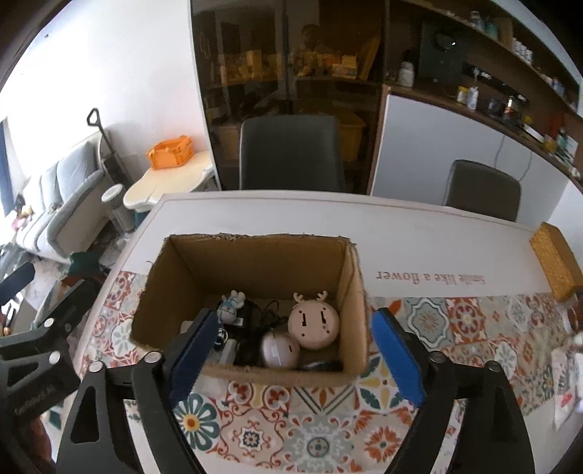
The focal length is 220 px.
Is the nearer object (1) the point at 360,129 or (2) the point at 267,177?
(2) the point at 267,177

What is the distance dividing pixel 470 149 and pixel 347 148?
0.646 m

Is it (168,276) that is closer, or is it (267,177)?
(168,276)

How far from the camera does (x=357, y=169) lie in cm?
114.7

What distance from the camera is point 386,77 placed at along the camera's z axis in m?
0.696

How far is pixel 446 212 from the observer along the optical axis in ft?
1.711

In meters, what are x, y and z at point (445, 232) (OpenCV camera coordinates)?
(0.375, -0.045, 0.469)

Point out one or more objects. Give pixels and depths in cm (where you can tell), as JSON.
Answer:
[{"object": "round pale gadget", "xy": [278, 350], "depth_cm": 26.5}, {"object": "yellow woven box", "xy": [555, 260]}, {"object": "round beige deer-face toy", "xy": [314, 325], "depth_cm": 29.0}, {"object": "small blue-white figurine", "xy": [230, 308], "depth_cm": 28.8}, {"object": "open cardboard box", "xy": [251, 266], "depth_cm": 29.6}]

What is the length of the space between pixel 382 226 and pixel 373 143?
679 millimetres

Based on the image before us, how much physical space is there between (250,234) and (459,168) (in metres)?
0.600

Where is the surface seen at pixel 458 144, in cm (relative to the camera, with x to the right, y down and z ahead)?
(74.4, -48.7, 73.5)

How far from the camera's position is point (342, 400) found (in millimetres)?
259

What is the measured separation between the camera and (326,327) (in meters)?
0.287

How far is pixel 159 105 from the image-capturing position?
112.0 cm

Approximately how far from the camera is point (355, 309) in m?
0.218

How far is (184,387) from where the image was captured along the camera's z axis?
6.9cm

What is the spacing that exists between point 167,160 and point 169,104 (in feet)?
1.386

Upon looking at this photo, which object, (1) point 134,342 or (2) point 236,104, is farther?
(2) point 236,104
